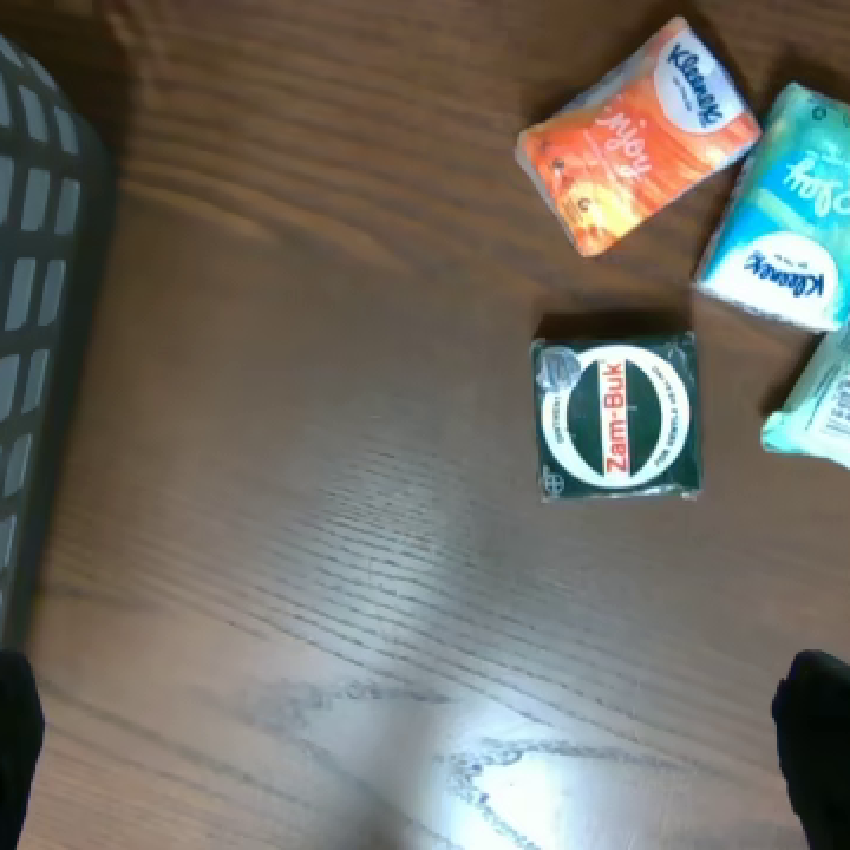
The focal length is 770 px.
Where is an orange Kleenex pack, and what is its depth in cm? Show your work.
Pixel: (659, 126)
Edges: (545, 198), (729, 73)
Span in pixels = √((729 − 545)² + (198 − 73)²) = 222 px
Physical span ≈ 7.5 cm
Depth = focal length × physical span ÷ span in pixels = 770 × 7.5 ÷ 222 = 26.0 cm
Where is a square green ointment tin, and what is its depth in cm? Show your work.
Pixel: (617, 388)
Edges: (537, 422), (697, 415)
Span in pixels = √((697 − 537)² + (422 − 415)²) = 160 px
Physical span ≈ 6.0 cm
Depth = focal length × physical span ÷ span in pixels = 770 × 6.0 ÷ 160 = 28.9 cm
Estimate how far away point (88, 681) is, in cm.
38.1
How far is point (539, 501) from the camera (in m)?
0.33
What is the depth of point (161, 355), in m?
0.35
